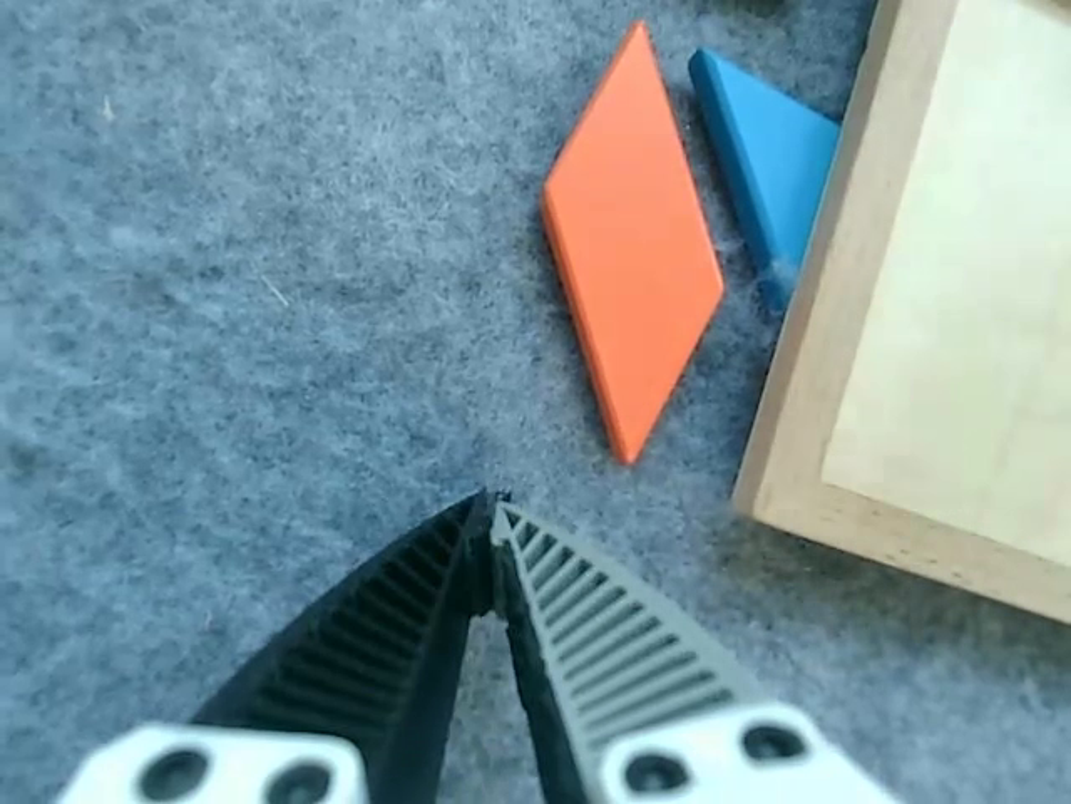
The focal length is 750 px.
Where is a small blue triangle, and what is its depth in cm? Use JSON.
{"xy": [770, 159], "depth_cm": 13.0}
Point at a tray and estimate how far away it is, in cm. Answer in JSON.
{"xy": [837, 335], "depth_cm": 12.2}
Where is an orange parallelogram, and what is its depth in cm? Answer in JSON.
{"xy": [635, 309], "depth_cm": 12.6}
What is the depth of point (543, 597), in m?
0.099
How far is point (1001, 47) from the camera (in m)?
0.139
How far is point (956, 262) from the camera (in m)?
0.137
